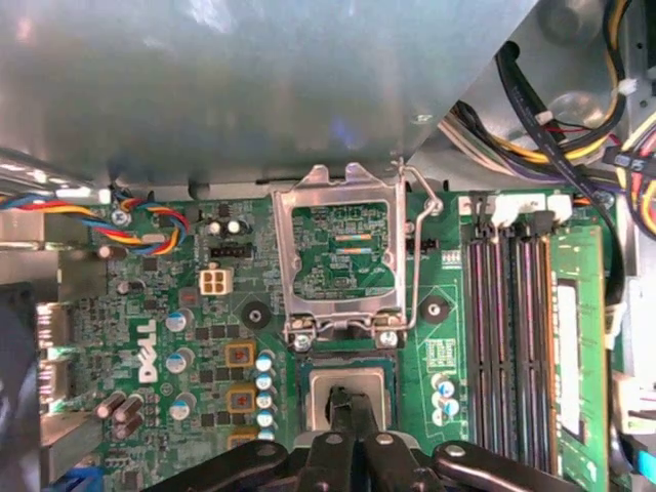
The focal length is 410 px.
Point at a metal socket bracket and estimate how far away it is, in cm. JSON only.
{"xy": [305, 317], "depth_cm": 16.8}
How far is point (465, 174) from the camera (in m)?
0.185
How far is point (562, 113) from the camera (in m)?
0.188
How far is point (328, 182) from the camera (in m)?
0.146
